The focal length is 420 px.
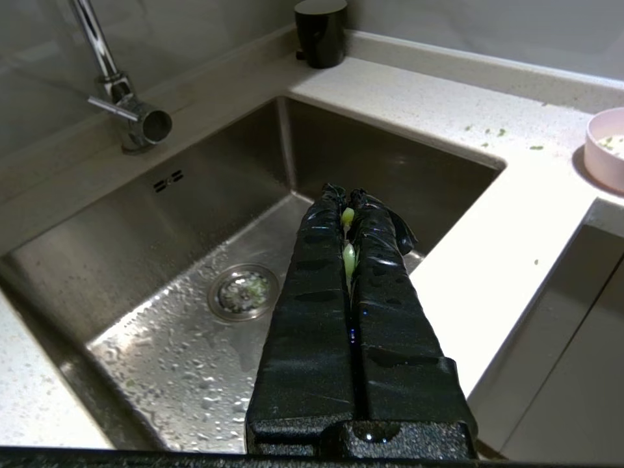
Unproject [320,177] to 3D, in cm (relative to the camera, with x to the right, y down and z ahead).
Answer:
(1.4, -10.4, 79.4)

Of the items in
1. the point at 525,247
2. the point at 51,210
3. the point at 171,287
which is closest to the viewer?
the point at 525,247

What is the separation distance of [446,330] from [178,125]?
0.519m

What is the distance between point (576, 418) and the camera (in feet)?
2.340

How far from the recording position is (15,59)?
516 mm

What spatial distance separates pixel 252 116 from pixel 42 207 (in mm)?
341

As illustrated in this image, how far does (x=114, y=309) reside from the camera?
2.127 feet

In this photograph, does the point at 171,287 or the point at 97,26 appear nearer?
the point at 97,26

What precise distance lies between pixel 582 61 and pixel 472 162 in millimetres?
203

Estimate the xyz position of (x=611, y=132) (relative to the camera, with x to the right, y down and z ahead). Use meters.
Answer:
(0.355, -0.120, 0.509)

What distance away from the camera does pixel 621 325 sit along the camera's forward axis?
553mm

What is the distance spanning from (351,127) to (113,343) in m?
0.497

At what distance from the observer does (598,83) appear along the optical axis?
566 millimetres

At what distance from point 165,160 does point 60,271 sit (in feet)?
0.686

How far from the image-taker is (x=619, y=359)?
58.7 centimetres

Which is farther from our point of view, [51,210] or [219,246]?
[219,246]

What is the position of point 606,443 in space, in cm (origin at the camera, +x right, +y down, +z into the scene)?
(48.8, 34.8, 70.4)

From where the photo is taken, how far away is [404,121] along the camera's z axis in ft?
2.005

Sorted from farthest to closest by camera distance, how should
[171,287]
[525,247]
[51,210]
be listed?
[171,287] > [51,210] > [525,247]

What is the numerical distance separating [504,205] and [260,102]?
0.428 m

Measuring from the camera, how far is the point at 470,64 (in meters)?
0.659

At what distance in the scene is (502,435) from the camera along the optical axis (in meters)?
0.904

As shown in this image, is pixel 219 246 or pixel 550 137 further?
pixel 219 246
